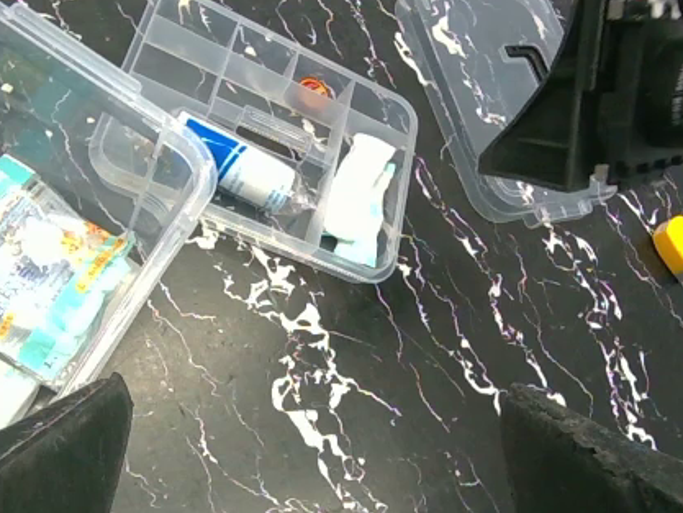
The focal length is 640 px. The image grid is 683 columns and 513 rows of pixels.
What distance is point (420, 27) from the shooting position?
1.866 feet

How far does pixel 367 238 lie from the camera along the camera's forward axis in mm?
447

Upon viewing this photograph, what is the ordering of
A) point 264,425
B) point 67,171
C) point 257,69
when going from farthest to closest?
point 257,69 → point 264,425 → point 67,171

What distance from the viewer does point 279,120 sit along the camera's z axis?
0.465 meters

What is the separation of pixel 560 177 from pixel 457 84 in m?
0.226

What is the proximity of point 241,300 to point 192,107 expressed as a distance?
5.41 inches

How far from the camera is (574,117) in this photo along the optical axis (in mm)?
343

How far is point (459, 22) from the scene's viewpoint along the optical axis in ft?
1.951

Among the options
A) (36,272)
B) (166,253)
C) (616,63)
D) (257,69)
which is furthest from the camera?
(257,69)

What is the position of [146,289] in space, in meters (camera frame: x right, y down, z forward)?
(-0.076, 0.013, 0.247)

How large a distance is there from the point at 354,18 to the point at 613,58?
0.847 feet

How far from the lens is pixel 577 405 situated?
0.492 metres

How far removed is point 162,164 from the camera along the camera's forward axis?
0.977 ft

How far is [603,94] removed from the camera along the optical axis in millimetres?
340

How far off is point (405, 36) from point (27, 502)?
1.715ft

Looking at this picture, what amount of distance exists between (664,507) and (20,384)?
0.933ft

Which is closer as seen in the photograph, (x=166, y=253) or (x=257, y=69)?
(x=166, y=253)

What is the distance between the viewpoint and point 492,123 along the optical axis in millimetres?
565

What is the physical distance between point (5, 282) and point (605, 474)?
0.291m

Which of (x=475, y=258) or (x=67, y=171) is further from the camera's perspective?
(x=475, y=258)

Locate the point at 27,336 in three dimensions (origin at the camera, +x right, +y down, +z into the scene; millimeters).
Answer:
(-150, 38, 298)

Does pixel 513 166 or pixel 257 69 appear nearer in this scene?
pixel 513 166

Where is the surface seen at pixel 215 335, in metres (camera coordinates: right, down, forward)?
(-0.077, 0.048, 0.384)
